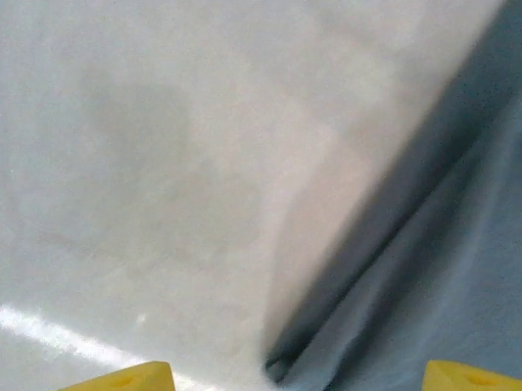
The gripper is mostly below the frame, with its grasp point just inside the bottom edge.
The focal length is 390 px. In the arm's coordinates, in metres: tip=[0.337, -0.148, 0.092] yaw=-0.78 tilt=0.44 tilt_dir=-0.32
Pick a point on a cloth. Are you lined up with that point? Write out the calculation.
Cloth: at (475, 262)
Where the gripper would land: (227, 281)
Error right in the image ≈ 0.110 m
Error up in the image ≈ 0.000 m
Image right, in the arm's axes = (cos(yaw), sin(yaw)) = (cos(-0.78), sin(-0.78)) = (0.711, -0.703)
Image up, in the arm's axes = (-sin(yaw), cos(yaw)) = (0.703, 0.711)
Move = error right × image right + error up × image up = 0.110 × (0.711, -0.703) + 0.000 × (0.703, 0.711) = (0.078, -0.077) m
Goal = tip + move = (0.337, -0.148) + (0.078, -0.077) = (0.415, -0.225) m
Distance to move = √(0.078² + (-0.077)²) = 0.110 m
Lined up (within 0.02 m)? 0.110 ≥ 0.02, so no
